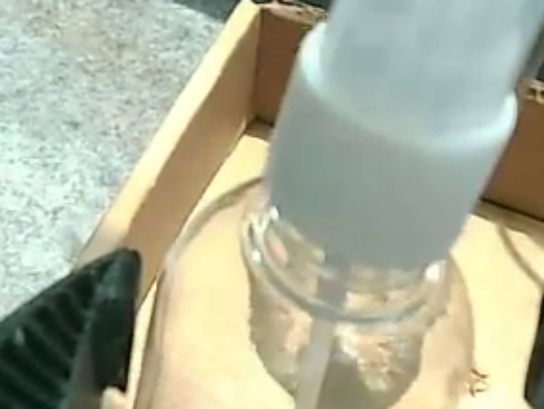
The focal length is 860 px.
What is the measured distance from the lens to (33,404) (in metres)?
0.10

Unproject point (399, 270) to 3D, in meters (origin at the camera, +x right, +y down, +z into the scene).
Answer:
(0.016, 0.008, 0.109)

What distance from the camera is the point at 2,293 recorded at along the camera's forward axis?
0.20 meters

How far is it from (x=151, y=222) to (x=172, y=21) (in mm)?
109

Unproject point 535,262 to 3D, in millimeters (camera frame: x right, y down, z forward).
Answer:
(69, 15, 234)

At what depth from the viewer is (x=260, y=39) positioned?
0.23 metres

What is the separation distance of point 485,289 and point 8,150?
0.428 ft

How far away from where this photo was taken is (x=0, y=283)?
0.670 feet

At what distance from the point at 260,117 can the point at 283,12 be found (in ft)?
0.12

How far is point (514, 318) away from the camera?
22.2cm

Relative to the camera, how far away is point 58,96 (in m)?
0.24

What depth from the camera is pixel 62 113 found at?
0.24 metres

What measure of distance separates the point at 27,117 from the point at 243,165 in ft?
0.20

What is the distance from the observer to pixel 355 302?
108 mm

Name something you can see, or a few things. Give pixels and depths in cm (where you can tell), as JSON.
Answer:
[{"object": "cardboard box", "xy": [186, 146], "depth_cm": 19.4}, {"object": "clear plastic bottle", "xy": [394, 358]}]
